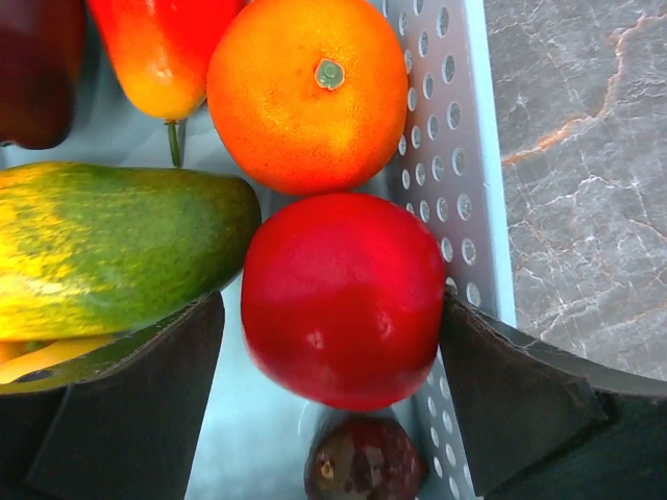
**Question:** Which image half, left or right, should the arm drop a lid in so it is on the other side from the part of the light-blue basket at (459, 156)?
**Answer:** Left

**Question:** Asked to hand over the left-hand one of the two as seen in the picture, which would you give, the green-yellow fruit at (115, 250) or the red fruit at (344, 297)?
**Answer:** The green-yellow fruit

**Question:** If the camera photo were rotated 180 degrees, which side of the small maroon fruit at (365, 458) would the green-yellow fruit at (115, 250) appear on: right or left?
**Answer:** Right

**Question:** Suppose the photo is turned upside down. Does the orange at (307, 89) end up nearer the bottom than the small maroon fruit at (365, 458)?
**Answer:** Yes

